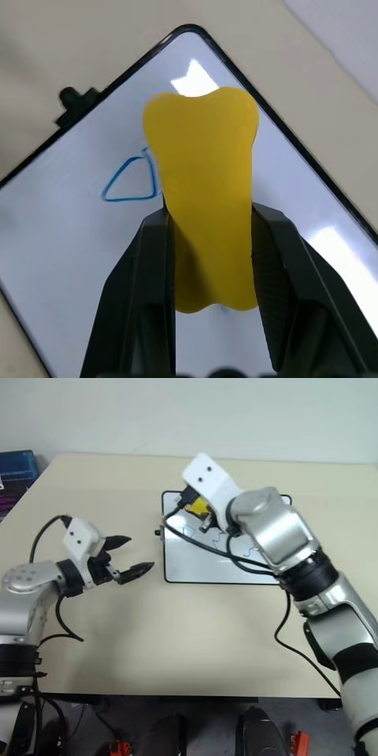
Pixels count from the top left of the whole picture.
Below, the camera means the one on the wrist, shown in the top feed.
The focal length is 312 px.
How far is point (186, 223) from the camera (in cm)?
9.0
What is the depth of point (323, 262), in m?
0.069
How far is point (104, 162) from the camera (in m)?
0.201
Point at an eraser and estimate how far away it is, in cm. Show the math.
Pixel: (203, 212)
Edge pixels: (200, 96), (209, 304)
Span in the image = sqrt((209 - 200)**2 + (304 - 96)**2) = 208 px
True span ~ 6.4 cm
Distance from the camera = focal length * true span / span in the image = 312 * 6.4 / 208 = 9.6 cm
